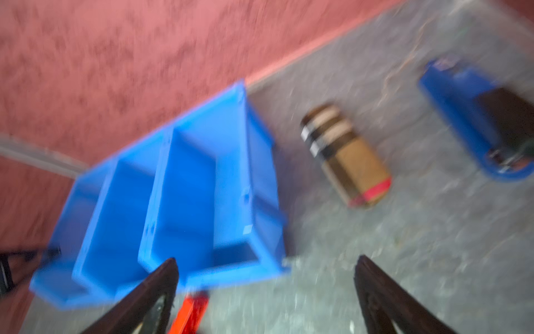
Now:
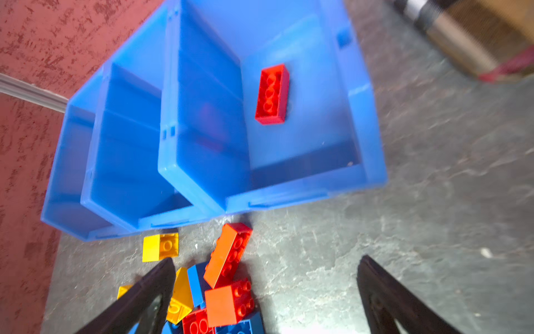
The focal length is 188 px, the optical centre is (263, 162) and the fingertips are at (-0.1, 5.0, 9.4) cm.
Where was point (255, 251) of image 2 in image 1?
[208, 323]
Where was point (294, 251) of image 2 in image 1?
[236, 324]
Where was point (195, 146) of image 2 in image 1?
[167, 236]
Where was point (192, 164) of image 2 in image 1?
[163, 250]
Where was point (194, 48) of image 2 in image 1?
[179, 162]
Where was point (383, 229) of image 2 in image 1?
[296, 307]
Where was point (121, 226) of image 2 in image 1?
[98, 295]
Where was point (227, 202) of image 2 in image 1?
[186, 279]
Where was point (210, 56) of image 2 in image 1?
[190, 164]
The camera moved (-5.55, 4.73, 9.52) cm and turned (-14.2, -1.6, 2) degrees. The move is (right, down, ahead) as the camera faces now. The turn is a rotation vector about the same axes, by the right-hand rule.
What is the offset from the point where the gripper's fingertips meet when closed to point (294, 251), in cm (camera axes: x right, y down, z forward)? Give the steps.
In image 1: (236, 324)
Lens distortion: small
Corrected for the turn = (236, 324) rotated by (14.2, 1.6, -2) degrees = (249, 256)
Shift in x = 249 - 294 = -45 px
Pixels from centre = 249 - 263 = -14 px
Depth = (focal length * move right - pixels from centre * move ahead) / shift = (188 * (-5.55) - (-14) * 9.52) / (-45) = (-1043.4 - (-133.28)) / (-45) = -910.12 / (-45) = 20.2 cm
Right of the camera ~ 3.3 cm
Down from the camera ~ 9.0 cm
Offset = (right, down, depth) - fingertips = (3.3, 9.0, 20.2) - (-0.1, 5.0, 9.4) = (3.4, 4.0, 10.8) cm
Between the fingers? no
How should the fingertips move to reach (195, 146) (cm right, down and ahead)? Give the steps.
In image 1: (167, 236)
Lens distortion: small, but non-square pixels can throw off triangulation
Estimated depth ~ 17.4 cm
Right of the camera ~ -6.3 cm
Down from the camera ~ -1.3 cm
Offset = (right, down, depth) - fingertips = (-6.3, -1.3, 17.4) - (-0.1, 5.0, 9.4) = (-6.2, -6.3, 8.0) cm
Between the fingers? no
